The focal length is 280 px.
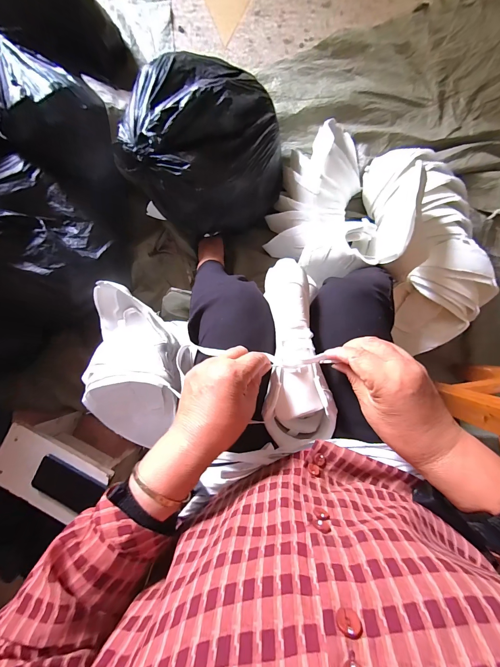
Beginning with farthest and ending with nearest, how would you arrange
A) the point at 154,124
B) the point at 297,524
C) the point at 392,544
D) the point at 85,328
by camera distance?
the point at 85,328 > the point at 154,124 > the point at 297,524 > the point at 392,544

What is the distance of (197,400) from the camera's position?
11.13 inches

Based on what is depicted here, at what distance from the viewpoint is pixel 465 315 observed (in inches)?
25.74

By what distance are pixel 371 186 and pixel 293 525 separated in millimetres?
789

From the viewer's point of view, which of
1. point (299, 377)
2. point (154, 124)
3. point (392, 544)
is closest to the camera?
point (392, 544)

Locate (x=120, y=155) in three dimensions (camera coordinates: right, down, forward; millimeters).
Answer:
(-299, -412, 649)

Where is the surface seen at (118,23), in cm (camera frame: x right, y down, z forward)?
(-41.0, -96.4, 87.1)

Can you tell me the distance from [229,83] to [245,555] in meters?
0.780

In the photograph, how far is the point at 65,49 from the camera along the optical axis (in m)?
0.749

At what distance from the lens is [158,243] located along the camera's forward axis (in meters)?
0.819

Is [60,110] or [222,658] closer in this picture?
[222,658]

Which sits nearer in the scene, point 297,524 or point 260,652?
point 260,652

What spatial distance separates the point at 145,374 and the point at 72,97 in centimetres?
61.8

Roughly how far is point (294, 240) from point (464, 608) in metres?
0.666

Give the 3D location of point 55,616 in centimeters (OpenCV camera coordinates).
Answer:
(-14.7, 21.4, 21.2)

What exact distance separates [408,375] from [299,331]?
0.127 meters

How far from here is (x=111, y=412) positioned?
0.533 m

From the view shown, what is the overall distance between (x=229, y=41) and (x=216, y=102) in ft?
1.673

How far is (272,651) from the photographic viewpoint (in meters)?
0.146

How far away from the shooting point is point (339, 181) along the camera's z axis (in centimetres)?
69.4

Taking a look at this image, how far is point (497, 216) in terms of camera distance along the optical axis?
2.550ft

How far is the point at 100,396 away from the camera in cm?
52.0

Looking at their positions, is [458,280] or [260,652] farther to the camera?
[458,280]
